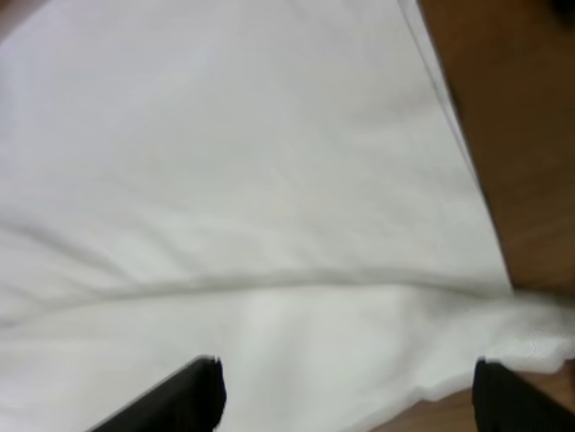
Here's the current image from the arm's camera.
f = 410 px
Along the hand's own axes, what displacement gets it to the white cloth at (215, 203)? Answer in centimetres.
left 10.3 cm, down 4.3 cm, forward 22.1 cm
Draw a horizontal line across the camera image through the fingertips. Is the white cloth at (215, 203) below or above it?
above
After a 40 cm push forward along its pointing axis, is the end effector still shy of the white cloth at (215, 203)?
nope
